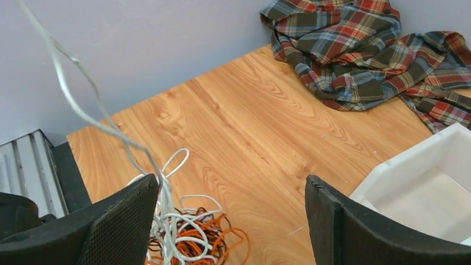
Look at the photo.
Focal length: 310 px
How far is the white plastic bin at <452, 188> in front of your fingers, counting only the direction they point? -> around 14.3 centimeters
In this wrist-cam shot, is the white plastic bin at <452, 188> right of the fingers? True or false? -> true
